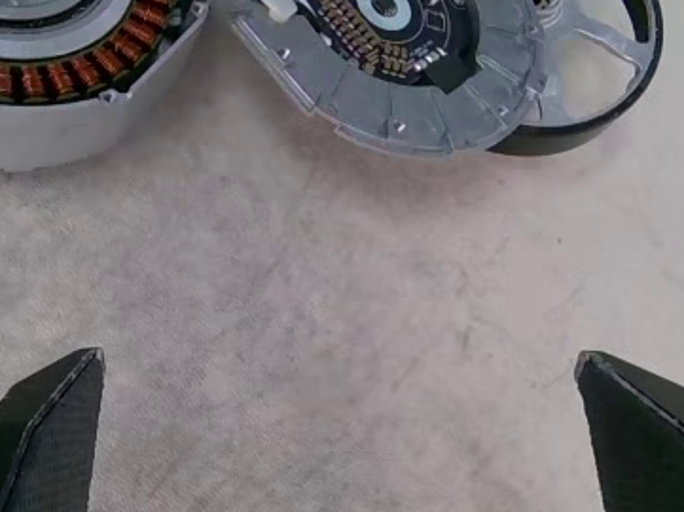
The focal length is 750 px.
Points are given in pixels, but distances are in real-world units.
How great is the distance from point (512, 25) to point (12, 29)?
0.126m

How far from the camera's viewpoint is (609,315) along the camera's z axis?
8.19 inches

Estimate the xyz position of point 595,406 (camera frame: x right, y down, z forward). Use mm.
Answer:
(33, 20, 102)

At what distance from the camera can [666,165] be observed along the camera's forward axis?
0.791 ft

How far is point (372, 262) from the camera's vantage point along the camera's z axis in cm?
18.6

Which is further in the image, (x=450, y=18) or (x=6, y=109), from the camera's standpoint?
(x=450, y=18)

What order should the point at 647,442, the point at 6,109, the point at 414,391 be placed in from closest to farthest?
the point at 647,442, the point at 6,109, the point at 414,391

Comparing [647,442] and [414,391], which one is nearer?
[647,442]

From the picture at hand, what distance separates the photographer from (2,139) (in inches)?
5.55

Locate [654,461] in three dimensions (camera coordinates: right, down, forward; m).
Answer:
(0.034, 0.023, 0.087)

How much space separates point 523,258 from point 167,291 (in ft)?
0.323

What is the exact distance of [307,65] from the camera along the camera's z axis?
17.1 cm

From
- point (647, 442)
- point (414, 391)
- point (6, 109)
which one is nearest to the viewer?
point (647, 442)

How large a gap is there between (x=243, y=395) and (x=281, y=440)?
0.012m

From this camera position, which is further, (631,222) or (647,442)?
(631,222)

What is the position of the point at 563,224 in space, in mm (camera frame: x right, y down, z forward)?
(60, -8, 213)

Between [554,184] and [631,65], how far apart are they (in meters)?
0.050

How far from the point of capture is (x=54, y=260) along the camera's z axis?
15.0 cm

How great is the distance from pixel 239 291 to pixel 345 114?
0.152ft

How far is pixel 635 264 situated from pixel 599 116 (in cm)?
4.3

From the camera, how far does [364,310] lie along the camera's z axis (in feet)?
0.590

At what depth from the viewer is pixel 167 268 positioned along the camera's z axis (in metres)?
0.160

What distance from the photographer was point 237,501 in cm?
14.8
